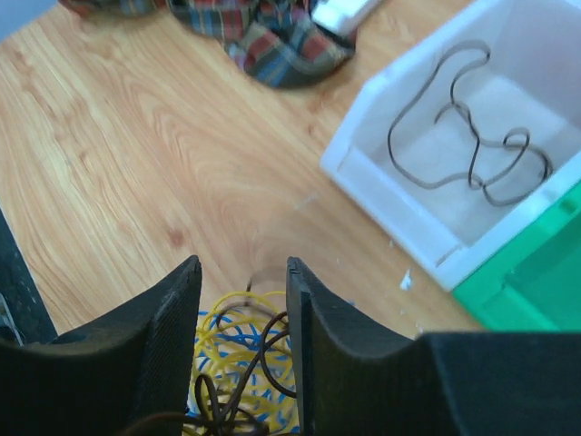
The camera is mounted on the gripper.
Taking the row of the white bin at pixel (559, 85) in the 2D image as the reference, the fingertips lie below it.
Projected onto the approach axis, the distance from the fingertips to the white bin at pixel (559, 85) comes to 17 cm.
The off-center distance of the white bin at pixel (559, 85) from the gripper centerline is 22 cm right.
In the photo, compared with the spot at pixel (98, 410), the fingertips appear higher.
